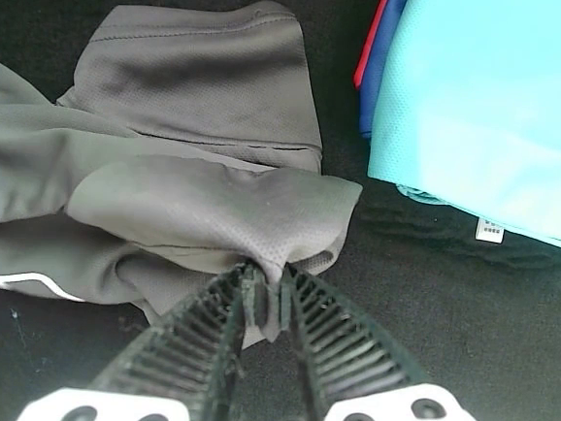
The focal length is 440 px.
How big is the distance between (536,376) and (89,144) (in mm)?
276

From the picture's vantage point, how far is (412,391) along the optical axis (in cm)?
8.0

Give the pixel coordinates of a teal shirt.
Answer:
(493, 102)

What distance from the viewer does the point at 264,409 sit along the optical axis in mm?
259

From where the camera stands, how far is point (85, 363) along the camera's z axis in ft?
0.827

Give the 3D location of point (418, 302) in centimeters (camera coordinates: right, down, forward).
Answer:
(8.0, 5.3, 25.5)

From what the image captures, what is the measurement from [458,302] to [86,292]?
0.199m

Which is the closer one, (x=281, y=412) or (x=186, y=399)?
(x=186, y=399)

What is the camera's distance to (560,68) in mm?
195

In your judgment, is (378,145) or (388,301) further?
(388,301)

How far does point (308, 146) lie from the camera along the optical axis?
0.770 ft

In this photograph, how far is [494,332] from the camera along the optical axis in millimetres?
259

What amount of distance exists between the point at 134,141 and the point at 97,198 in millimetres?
60

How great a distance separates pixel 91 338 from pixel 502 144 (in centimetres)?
23.3

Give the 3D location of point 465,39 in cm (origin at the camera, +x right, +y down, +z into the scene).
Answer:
(8.0, -7.5, 19.1)

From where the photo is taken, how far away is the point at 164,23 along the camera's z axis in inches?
8.76

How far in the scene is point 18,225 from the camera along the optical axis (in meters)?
0.201

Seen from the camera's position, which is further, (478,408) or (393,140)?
(478,408)

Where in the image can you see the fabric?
(213,209)
